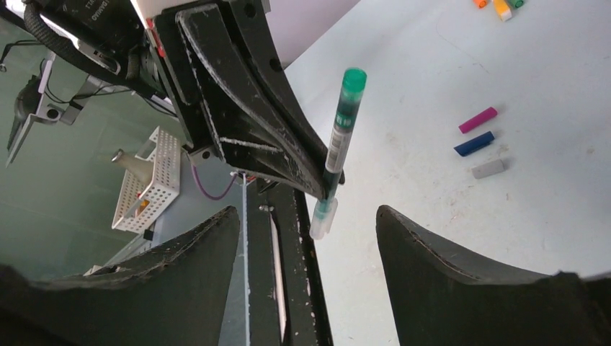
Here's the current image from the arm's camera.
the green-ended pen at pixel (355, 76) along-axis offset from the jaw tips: 3 centimetres
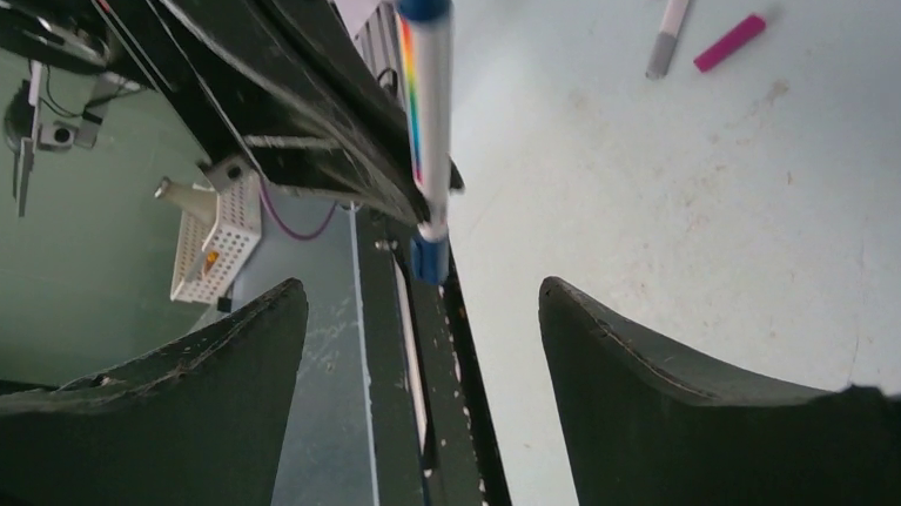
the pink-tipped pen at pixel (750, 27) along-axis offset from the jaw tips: 20 centimetres
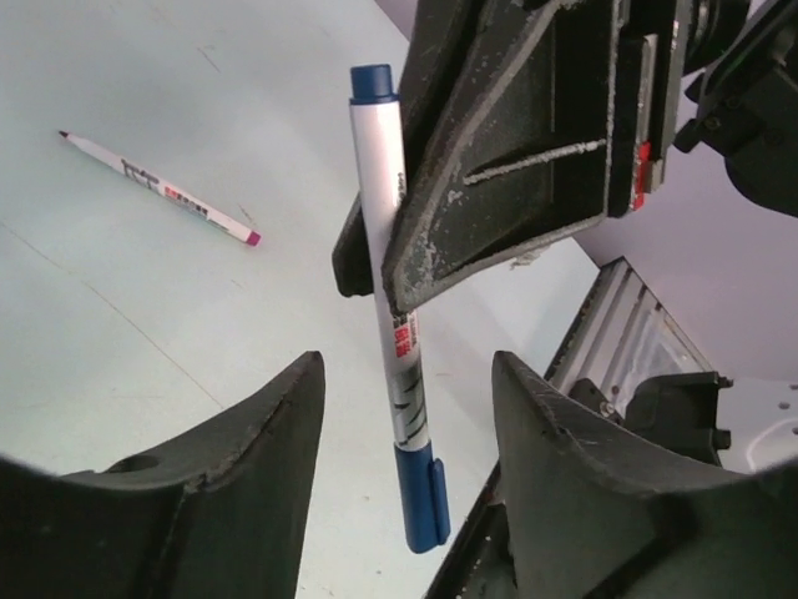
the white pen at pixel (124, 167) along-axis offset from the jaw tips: 20 centimetres
